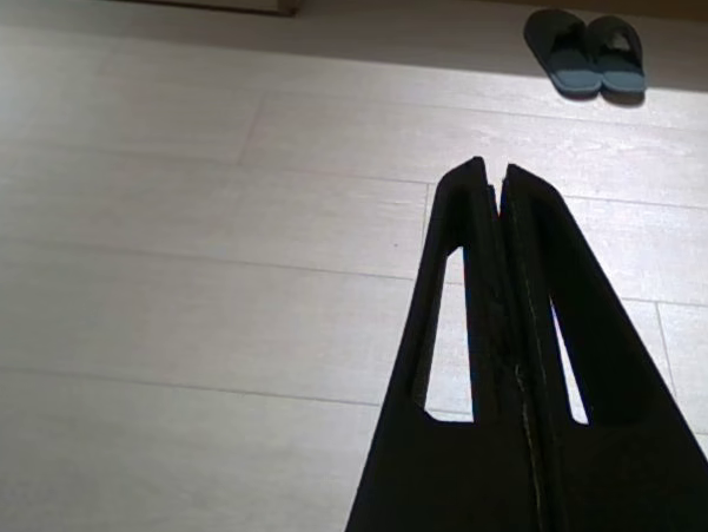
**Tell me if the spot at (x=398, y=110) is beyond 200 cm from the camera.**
no

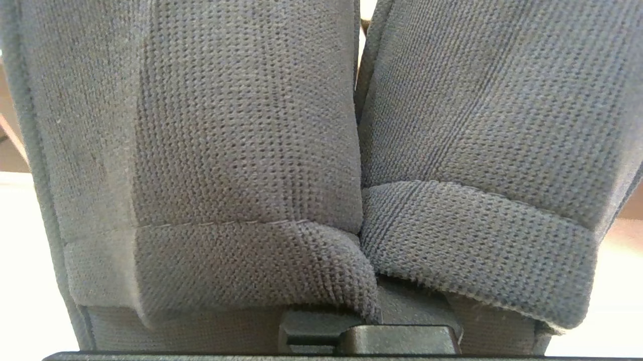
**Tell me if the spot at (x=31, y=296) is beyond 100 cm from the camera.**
no

